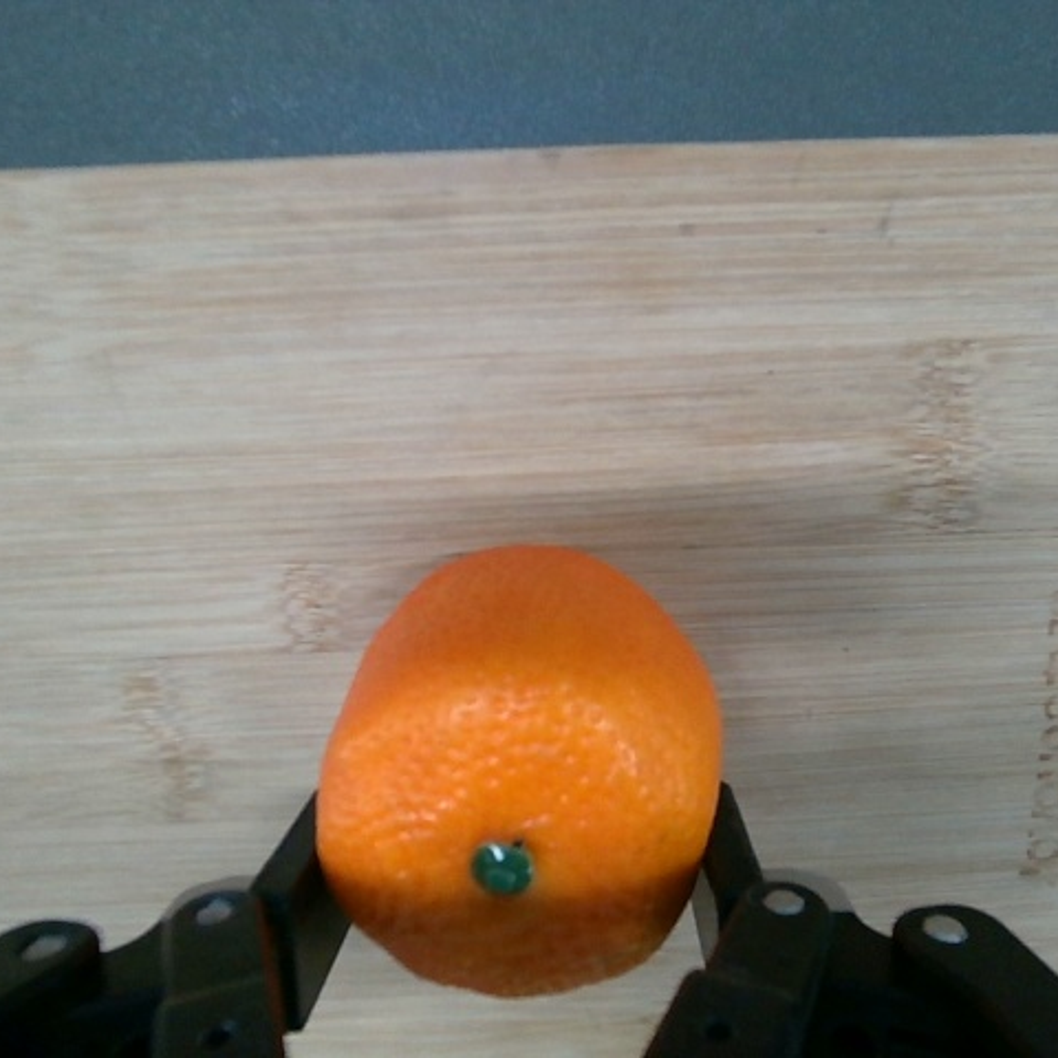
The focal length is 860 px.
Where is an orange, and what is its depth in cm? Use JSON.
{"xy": [521, 772], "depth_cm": 11.4}
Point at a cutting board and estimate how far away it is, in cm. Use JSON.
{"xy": [878, 402], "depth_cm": 16.1}
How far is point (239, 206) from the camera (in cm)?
15.0
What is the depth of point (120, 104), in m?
0.157
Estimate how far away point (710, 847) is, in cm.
13.3
